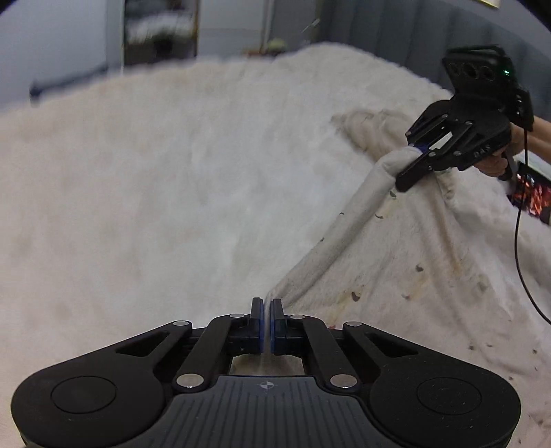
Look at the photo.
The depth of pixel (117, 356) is 6.3 cm.
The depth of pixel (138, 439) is 3.6 cm.
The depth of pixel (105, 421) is 3.9 cm.
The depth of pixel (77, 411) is 3.8 cm.
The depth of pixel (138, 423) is 4.1 cm.
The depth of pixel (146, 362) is 6.4 cm.
